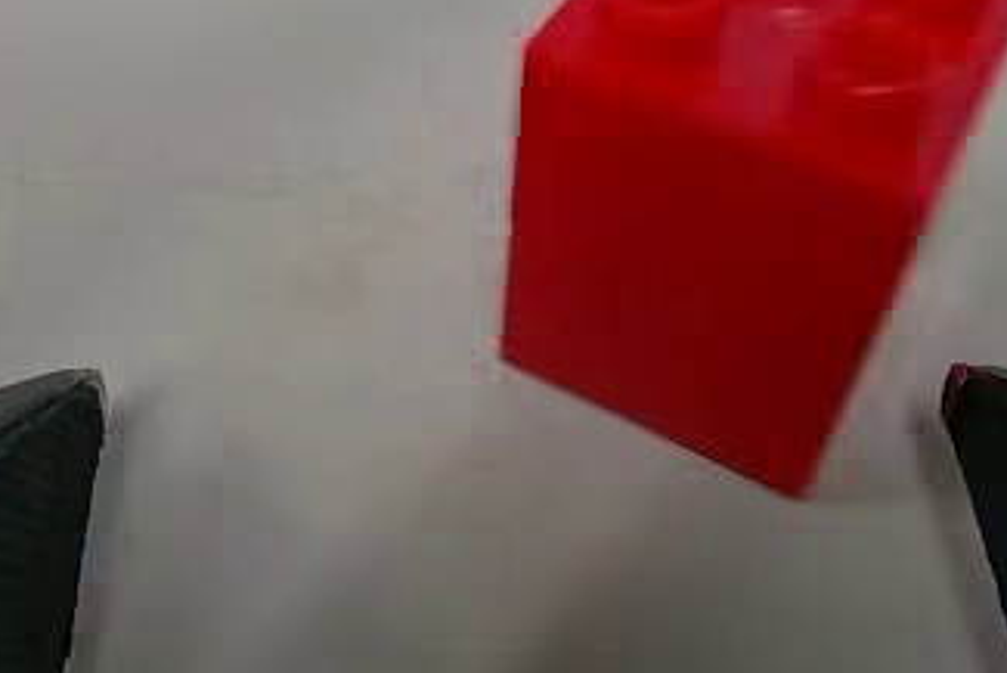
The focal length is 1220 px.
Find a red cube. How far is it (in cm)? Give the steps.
Position in the image: (763, 193)
Edge pixels: (529, 43), (926, 226)
Apparent span = sqrt((926 - 529)**2 + (226 - 43)**2) = 437 px
Real span ~ 3.0 cm
Depth = focal length * real span / apparent span = 1220 * 3.0 / 437 = 8.4 cm
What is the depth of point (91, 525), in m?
0.102
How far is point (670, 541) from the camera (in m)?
0.102
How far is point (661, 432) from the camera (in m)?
0.108
